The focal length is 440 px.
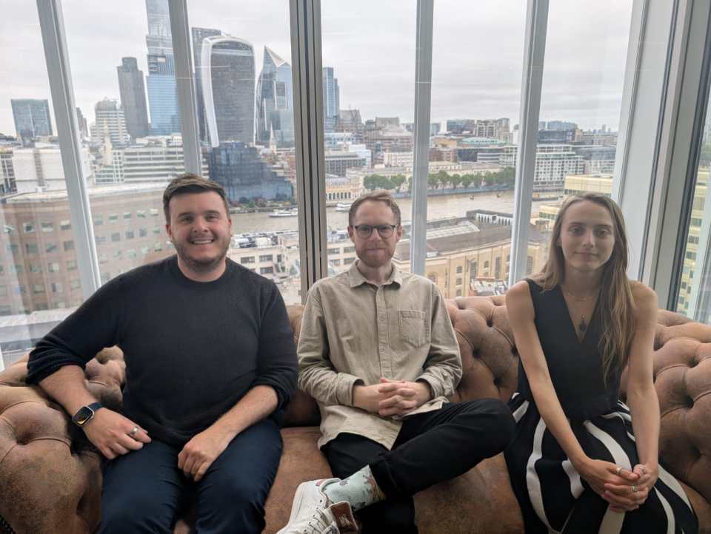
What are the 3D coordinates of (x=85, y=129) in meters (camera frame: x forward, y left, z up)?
(2.03, 1.25, 0.64)

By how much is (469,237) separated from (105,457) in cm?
193

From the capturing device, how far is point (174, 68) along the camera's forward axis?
201 centimetres

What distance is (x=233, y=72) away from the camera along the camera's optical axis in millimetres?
2039

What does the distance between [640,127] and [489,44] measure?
3.30 feet

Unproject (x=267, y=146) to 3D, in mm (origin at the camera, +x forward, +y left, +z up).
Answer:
(2131, 427, 585)

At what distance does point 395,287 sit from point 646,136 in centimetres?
180

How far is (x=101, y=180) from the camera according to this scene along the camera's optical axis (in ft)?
6.84

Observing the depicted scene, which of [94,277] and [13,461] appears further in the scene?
[94,277]

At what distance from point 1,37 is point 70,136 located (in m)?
0.46

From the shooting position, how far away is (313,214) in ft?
7.26

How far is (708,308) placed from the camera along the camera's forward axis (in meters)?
2.42

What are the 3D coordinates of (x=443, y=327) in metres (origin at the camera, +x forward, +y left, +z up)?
(1.74, -0.35, -0.24)

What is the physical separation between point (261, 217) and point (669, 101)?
2235 millimetres

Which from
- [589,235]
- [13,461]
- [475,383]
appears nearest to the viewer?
[13,461]

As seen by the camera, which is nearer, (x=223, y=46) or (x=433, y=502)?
(x=433, y=502)

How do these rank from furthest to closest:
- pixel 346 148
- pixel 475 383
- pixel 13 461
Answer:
pixel 346 148 > pixel 475 383 > pixel 13 461

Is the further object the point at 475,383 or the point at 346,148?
the point at 346,148

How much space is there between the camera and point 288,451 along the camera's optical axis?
1552 mm

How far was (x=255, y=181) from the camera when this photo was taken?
2170 millimetres

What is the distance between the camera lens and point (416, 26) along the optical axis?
2.11 m

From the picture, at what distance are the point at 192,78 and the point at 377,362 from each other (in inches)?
60.5

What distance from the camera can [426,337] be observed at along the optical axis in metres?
1.70
